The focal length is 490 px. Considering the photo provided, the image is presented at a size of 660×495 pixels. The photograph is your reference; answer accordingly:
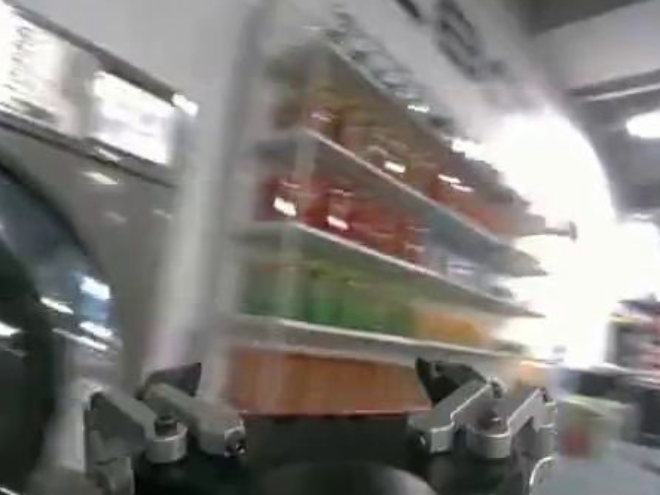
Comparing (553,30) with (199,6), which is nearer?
(199,6)

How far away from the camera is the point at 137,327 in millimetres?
642

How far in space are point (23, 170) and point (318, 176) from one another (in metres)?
1.44

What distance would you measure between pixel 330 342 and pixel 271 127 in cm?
86.2

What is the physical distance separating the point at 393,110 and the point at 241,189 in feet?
2.40

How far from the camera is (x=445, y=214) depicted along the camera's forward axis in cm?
241.9

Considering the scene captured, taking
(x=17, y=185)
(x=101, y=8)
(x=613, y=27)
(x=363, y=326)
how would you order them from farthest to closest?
(x=613, y=27) > (x=363, y=326) > (x=101, y=8) > (x=17, y=185)

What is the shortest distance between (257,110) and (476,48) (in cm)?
232.4

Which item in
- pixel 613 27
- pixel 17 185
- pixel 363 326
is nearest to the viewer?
pixel 17 185

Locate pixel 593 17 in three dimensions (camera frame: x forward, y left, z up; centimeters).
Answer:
(411.2, -210.1, 184.0)

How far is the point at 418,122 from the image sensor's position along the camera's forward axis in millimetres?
2179

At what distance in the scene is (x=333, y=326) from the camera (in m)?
1.87

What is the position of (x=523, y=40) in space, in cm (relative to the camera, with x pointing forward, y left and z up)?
(429.2, -162.5, 173.9)

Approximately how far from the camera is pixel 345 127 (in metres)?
1.90

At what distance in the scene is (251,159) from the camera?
183.5cm

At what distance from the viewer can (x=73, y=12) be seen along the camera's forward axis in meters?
1.37

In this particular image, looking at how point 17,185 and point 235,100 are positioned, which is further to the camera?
point 235,100

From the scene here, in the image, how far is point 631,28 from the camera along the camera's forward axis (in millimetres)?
4206

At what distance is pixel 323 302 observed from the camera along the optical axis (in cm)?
182.1

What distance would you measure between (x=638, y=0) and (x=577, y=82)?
116.8cm

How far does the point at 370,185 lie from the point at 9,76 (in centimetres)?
160.1

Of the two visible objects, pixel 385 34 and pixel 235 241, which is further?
pixel 385 34

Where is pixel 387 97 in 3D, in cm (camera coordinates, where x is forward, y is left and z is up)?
(197.0, -22.1, 59.0)
